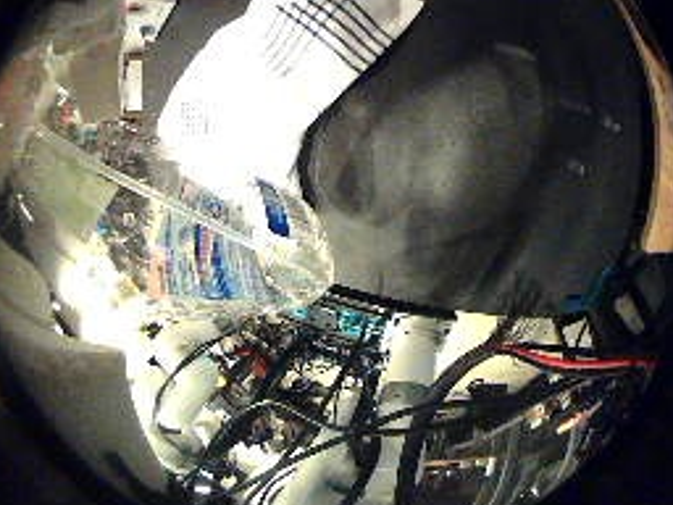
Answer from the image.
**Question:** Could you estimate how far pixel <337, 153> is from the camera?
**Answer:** 20.7 cm

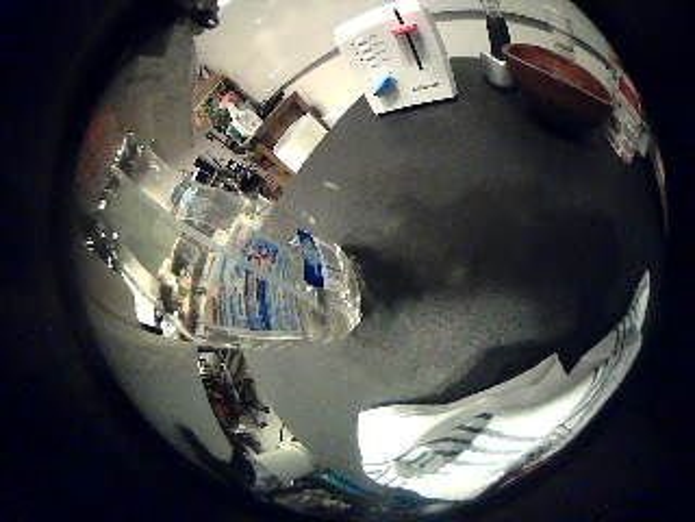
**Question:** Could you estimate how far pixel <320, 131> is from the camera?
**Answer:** 78.2 cm

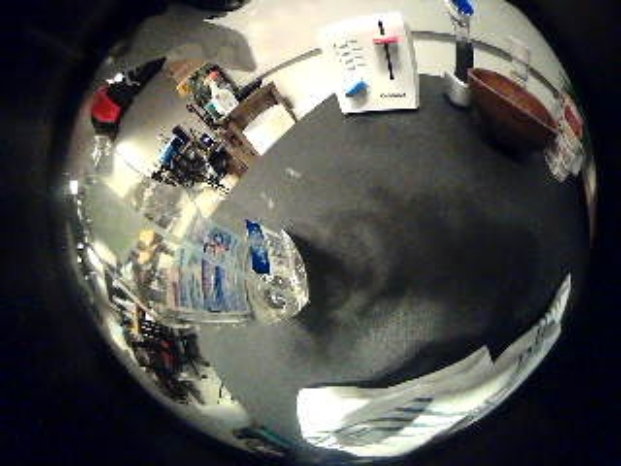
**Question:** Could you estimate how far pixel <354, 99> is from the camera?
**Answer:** 25.2 cm

